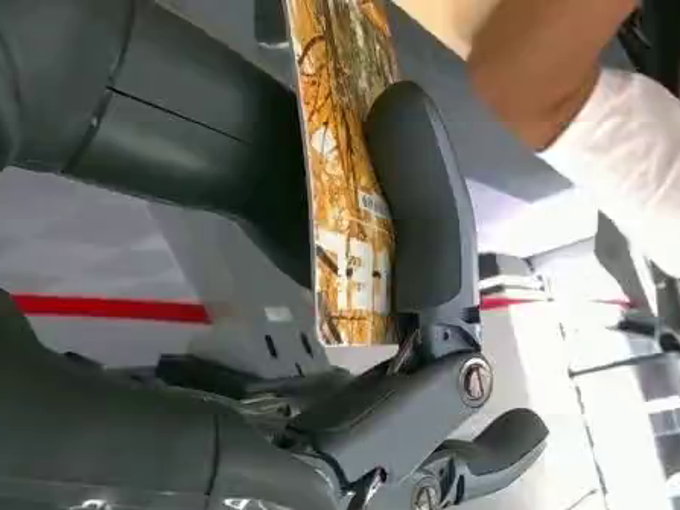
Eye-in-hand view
Q: How far into the scene is the spot at pixel (674, 178), counting from the camera? A rough figure will do.
A: Approximately 62 centimetres
Q: Looking at this photo, what's the depth of the spot at pixel (231, 320)? A rough figure will do.
A: Approximately 123 centimetres
Q: Please compute the straight-line distance between the spot at pixel (244, 376) and the spot at pixel (517, 46). A rough figure will do.
A: Approximately 80 centimetres
Q: How much distance separates the camera from the spot at pixel (577, 2)? A rough figure will do.
A: Approximately 52 centimetres
